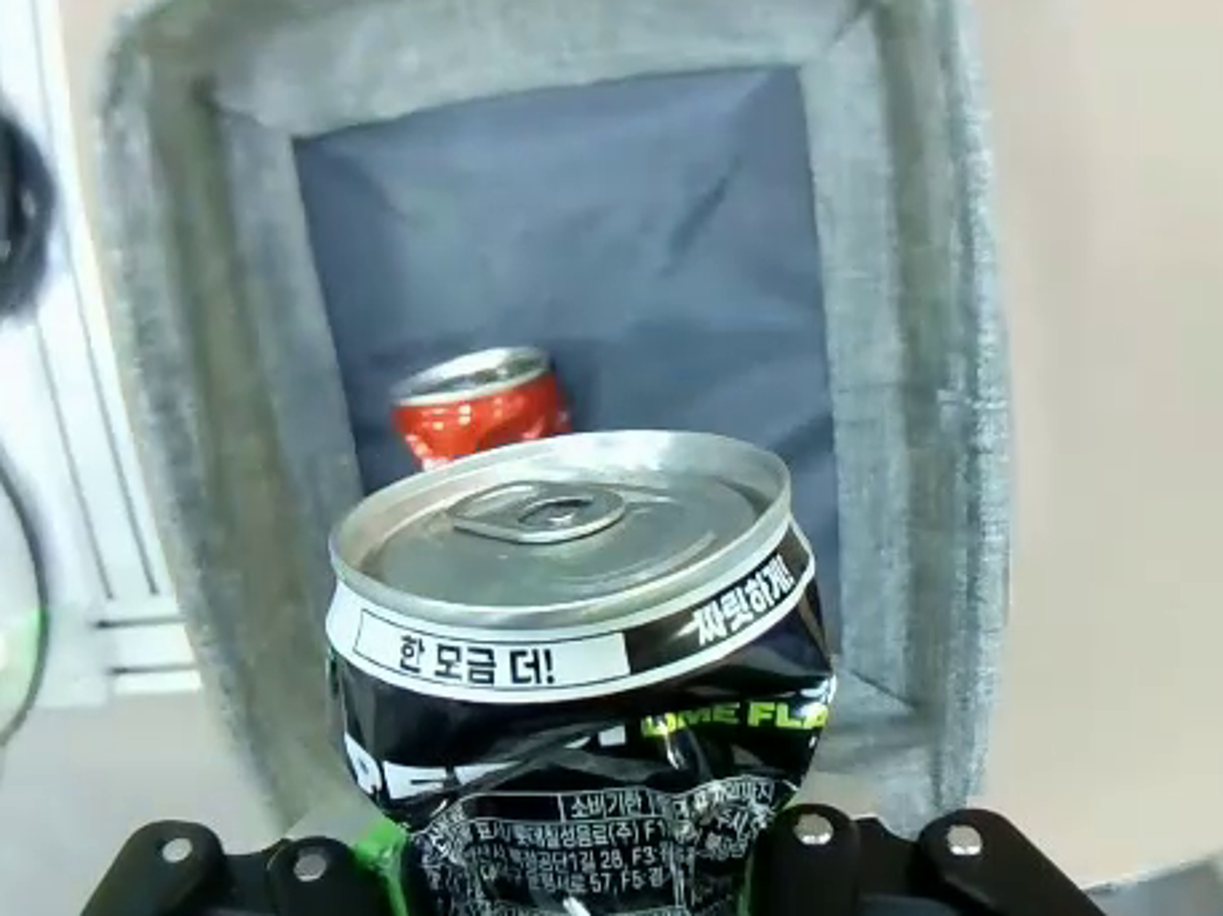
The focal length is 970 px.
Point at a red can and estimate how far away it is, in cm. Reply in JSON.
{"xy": [490, 399], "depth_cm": 26.6}
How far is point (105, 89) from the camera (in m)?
0.212
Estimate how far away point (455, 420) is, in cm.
26.5
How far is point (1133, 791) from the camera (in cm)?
36.0
